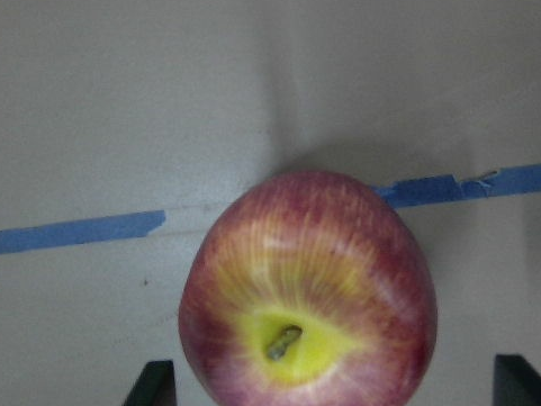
<question>Could a parallel gripper set to 3 centimetres close around the red apple seen at column 308, row 313?</question>
<answer>No</answer>
<question>What depth would a depth sensor at the camera report for the red apple seen at column 308, row 313? (Unit: cm) Roughly is fine. Spell it out.</question>
<answer>Thirteen centimetres</answer>
